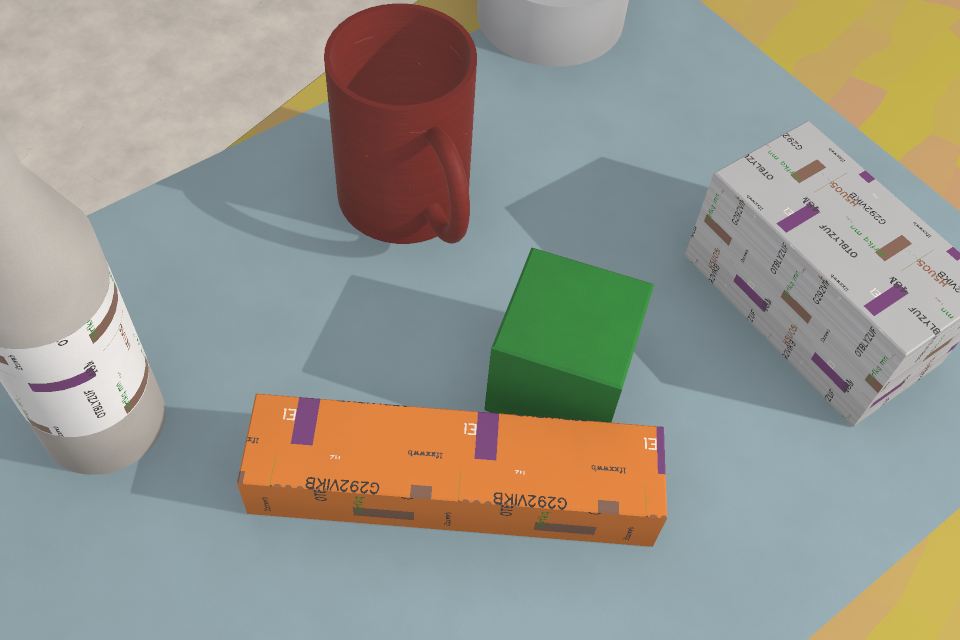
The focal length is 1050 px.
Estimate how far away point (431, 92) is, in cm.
59.0
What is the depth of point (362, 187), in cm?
56.0
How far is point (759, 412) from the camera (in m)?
0.544
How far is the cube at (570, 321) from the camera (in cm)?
51.5
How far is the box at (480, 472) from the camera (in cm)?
47.7
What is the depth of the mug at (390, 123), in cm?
54.0
